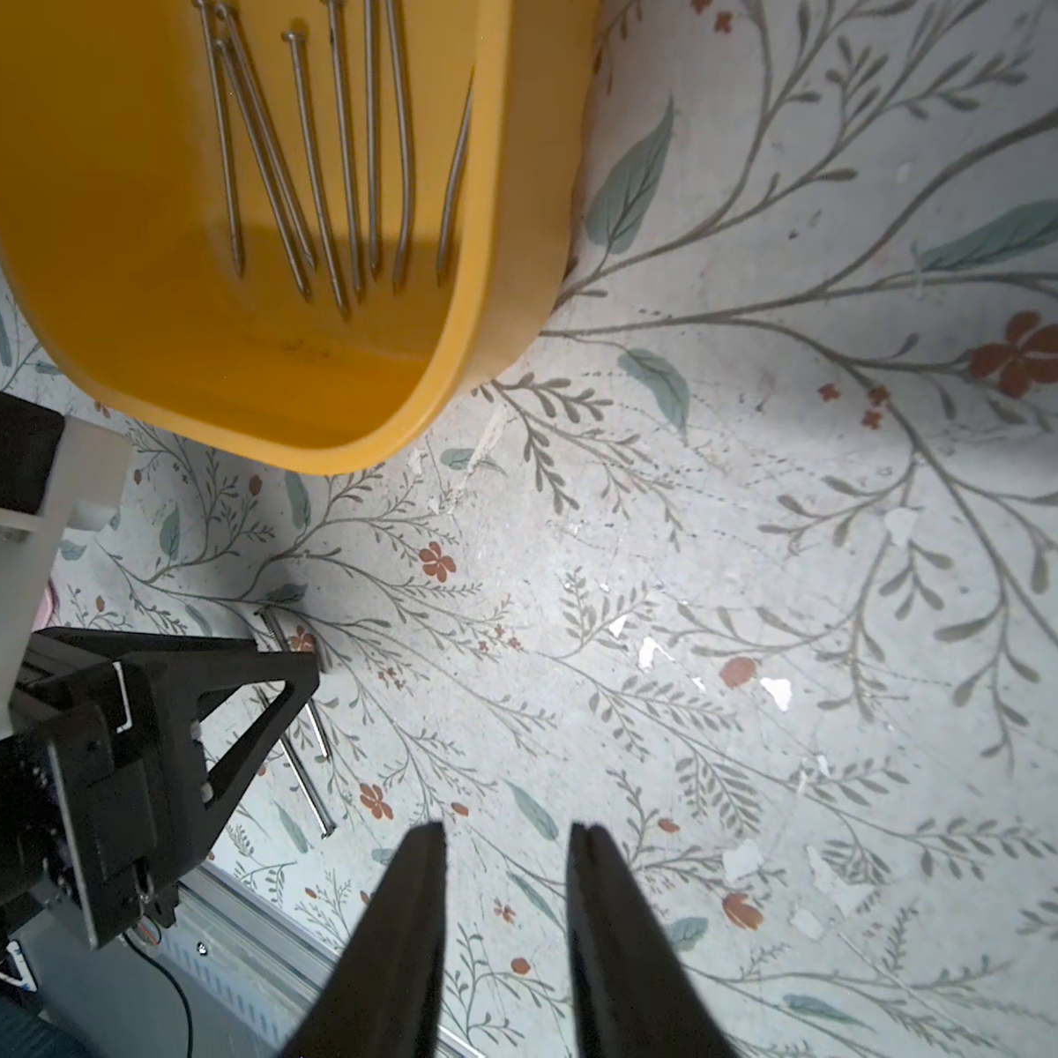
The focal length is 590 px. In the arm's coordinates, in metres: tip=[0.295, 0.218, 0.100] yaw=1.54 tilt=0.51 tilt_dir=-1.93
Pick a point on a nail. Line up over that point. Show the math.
Nail: at (294, 38)
Where the gripper would land: (668, 616)
Error right in the picture ≈ -0.117 m
Error up in the picture ≈ 0.147 m
Picture right, in the arm's axes = (cos(yaw), sin(yaw)) = (cos(1.54), sin(1.54)) = (0.031, 1.000)
Picture up, in the arm's axes = (-sin(yaw), cos(yaw)) = (-1.000, 0.031)
Move = error right × picture right + error up × picture up = -0.117 × (0.031, 1.000) + 0.147 × (-1.000, 0.031) = (-0.151, -0.112) m
Target = tip + move = (0.295, 0.218) + (-0.151, -0.112) = (0.144, 0.106) m
Length of the move = √((-0.151)² + (-0.112)²) = 0.188 m
Lined up already (within 0.02 m)? 0.188 ≥ 0.02, so no
